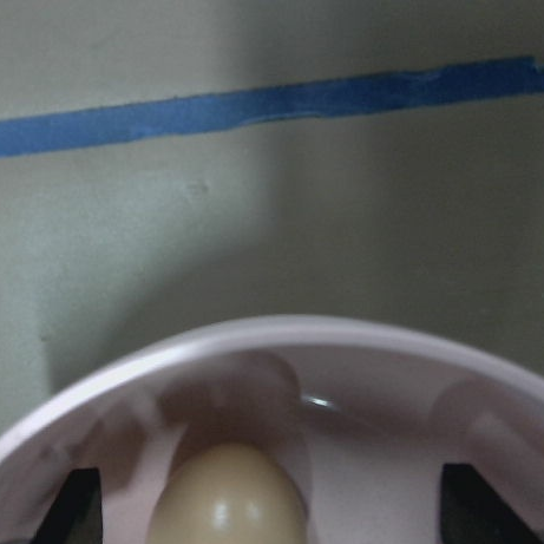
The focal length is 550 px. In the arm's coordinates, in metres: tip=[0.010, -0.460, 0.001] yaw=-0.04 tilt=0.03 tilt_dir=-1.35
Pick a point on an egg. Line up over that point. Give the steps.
Egg: at (228, 506)
Going straight down, the gripper lands at: (266, 481)
Error right in the image ≈ -0.011 m
Error up in the image ≈ 0.007 m, ignoring height (the point only appears below the landing spot because of the viewpoint)
Image right, in the arm's axes = (cos(yaw), sin(yaw)) = (cos(-0.04), sin(-0.04)) = (0.999, -0.040)
Image up, in the arm's axes = (-sin(yaw), cos(yaw)) = (0.040, 0.999)
Move = error right × image right + error up × image up = -0.011 × (0.999, -0.040) + 0.007 × (0.040, 0.999) = (-0.011, 0.007) m
New position = tip + move = (0.010, -0.460) + (-0.011, 0.007) = (-0.001, -0.453) m
Length of the move = √((-0.011)² + 0.007²) = 0.013 m
Lined up already (within 0.02 m)? 0.013 < 0.02, so yes
